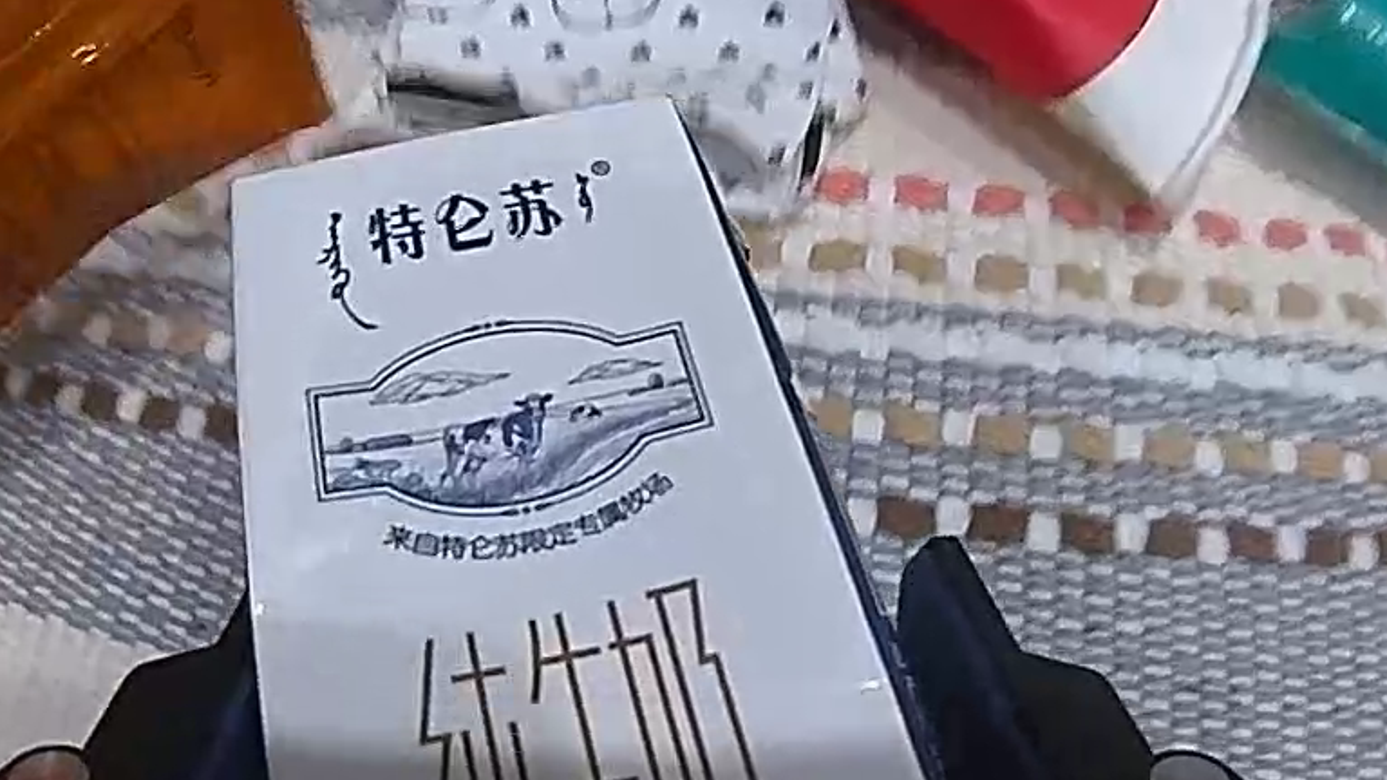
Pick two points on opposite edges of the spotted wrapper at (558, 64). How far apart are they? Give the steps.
Physical span: about 8.6 cm
Endpoints: (384, 69), (861, 57)
Span in the image = sqrt((861 - 384)^2 + (69 - 57)^2) = 477 px
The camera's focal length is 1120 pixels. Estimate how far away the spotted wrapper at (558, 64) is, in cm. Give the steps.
Depth = focal length * physical span / span in the image = 1120 * 8.6 / 477 = 20.2 cm
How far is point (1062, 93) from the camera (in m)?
0.16
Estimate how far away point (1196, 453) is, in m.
0.15
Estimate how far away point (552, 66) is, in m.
0.19
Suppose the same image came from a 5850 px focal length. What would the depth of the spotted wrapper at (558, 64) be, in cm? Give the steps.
Depth = focal length * physical span / span in the image = 5850 * 8.6 / 477 = 105.5 cm
